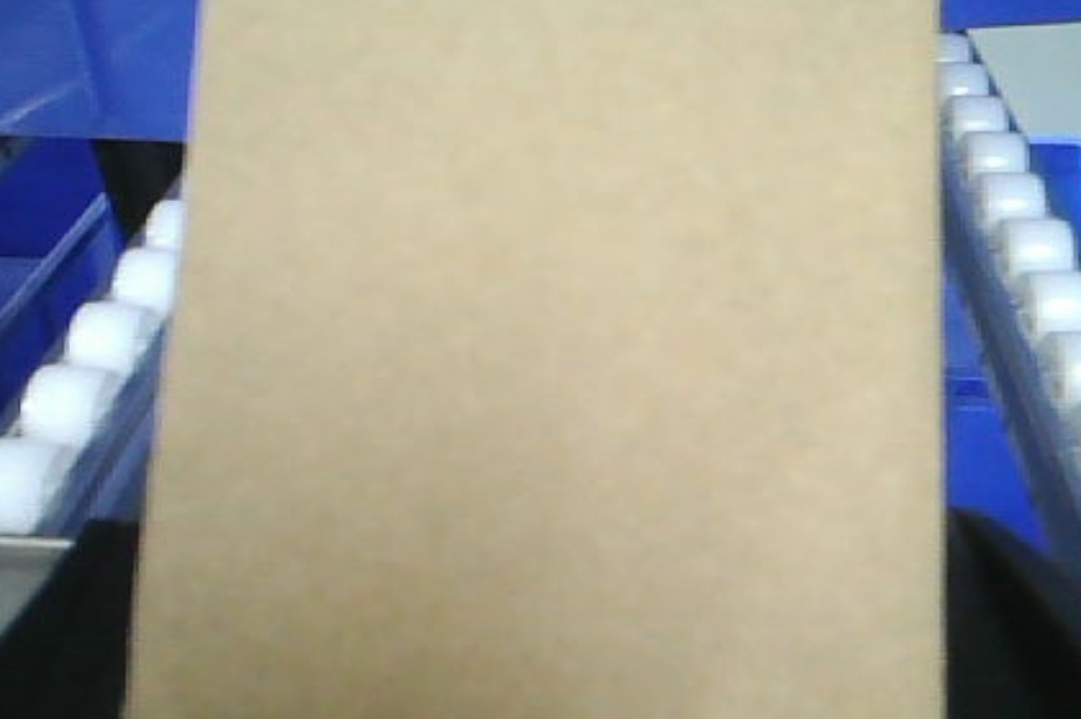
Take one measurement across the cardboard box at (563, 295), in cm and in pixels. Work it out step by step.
Physical size: about 5.0 cm
Endpoints: (181, 295), (938, 295)
Size in pixels = 938 - 181 = 757 px
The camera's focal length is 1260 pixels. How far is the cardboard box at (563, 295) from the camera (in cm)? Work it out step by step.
Distance from the camera = focal length * physical size / size in pixels = 1260 * 5.0 / 757 = 8.3 cm
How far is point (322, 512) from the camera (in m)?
0.082
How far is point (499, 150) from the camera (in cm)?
8.6
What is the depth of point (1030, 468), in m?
0.399
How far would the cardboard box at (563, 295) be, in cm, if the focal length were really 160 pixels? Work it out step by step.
Distance from the camera = focal length * physical size / size in pixels = 160 * 5.0 / 757 = 1.1 cm
